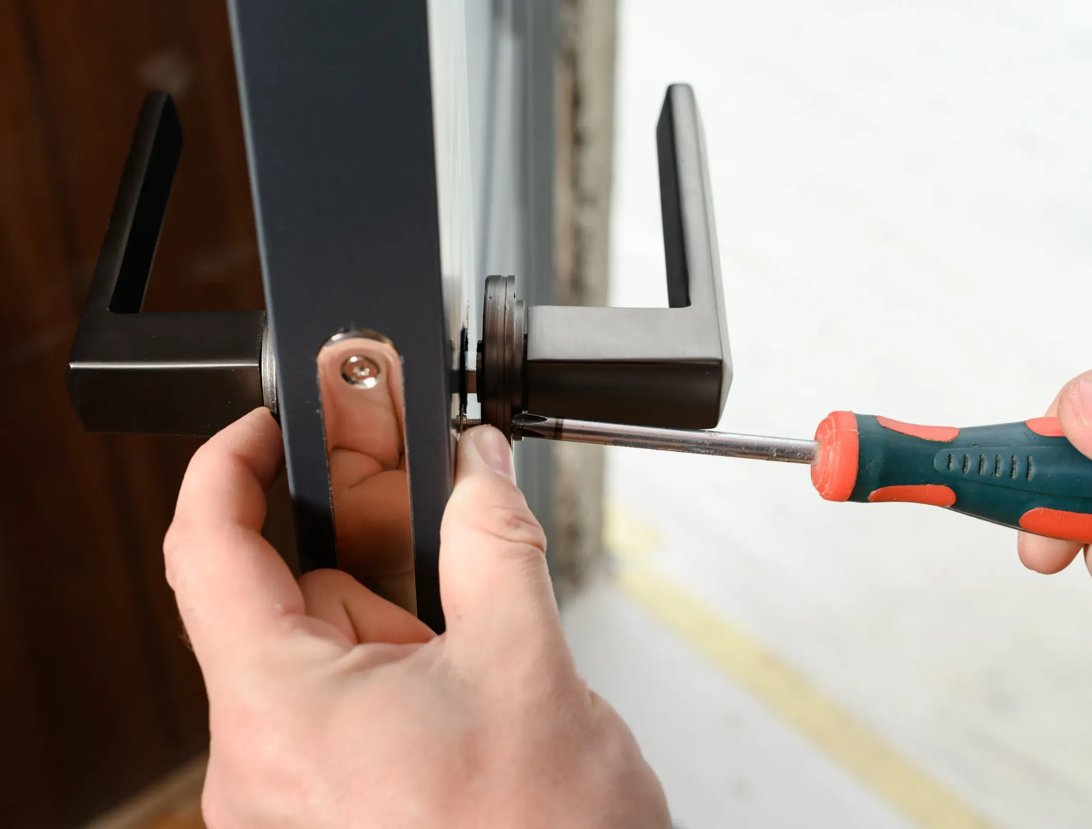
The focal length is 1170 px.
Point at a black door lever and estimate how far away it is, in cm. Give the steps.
Position in the image: (624, 340)
Edge pixels: (515, 435), (702, 133)
Apparent span = sqrt((702 - 515)^2 + (435 - 133)^2) = 355 px
Actual span ≈ 7.5 cm
Depth = focal length * actual span / apparent span = 1170 * 7.5 / 355 = 24.7 cm
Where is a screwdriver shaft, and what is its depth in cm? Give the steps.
Position in the image: (669, 438)
Edge pixels: (512, 422), (818, 453)
Apparent span = sqrt((818 - 512)^2 + (453 - 422)^2) = 308 px
Actual span ≈ 7.1 cm
Depth = focal length * actual span / apparent span = 1170 * 7.1 / 308 = 27.0 cm
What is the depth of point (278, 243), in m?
0.199
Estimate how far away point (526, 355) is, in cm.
24.4
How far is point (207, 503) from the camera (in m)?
0.253
